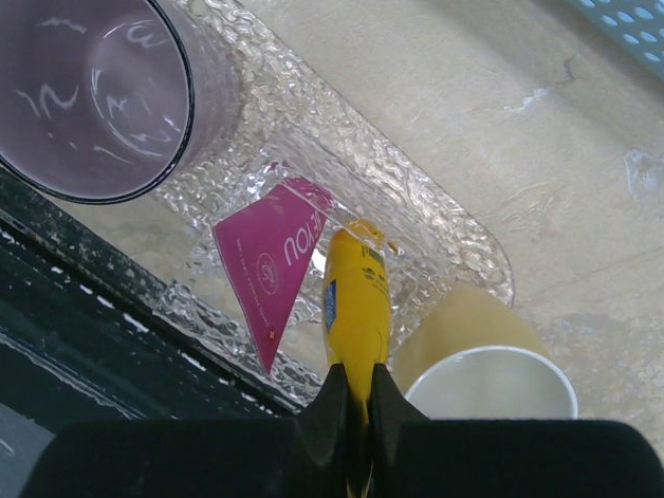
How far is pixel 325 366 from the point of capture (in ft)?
1.015

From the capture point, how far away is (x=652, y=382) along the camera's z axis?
0.994 ft

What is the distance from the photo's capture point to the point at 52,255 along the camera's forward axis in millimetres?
303

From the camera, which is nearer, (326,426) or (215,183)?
(326,426)

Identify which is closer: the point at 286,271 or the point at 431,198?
the point at 286,271

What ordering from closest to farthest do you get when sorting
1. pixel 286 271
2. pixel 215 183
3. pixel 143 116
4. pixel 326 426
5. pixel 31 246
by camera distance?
pixel 326 426
pixel 286 271
pixel 143 116
pixel 215 183
pixel 31 246

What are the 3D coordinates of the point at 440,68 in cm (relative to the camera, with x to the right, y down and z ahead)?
(6.0, -9.9, 24.9)

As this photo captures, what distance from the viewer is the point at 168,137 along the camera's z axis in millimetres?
255

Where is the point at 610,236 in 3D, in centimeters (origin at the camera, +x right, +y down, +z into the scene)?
(17.4, -0.8, 27.2)

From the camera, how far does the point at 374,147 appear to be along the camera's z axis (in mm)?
264

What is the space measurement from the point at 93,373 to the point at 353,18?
28.0 cm

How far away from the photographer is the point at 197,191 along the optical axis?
0.279 m

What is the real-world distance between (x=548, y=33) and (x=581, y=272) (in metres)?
0.144

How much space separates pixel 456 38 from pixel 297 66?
87 millimetres

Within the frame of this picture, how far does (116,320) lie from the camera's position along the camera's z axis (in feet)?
1.013

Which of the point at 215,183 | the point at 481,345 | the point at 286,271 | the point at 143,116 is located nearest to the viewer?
the point at 286,271

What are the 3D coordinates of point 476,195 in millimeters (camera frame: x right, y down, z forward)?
(87, -32, 270)

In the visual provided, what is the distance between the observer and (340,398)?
10.5 centimetres

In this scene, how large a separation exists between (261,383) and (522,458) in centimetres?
30.6

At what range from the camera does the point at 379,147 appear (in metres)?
0.263

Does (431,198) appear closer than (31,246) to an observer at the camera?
Yes

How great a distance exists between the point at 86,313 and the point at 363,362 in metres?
0.242

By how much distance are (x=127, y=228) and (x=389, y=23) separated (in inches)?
7.69
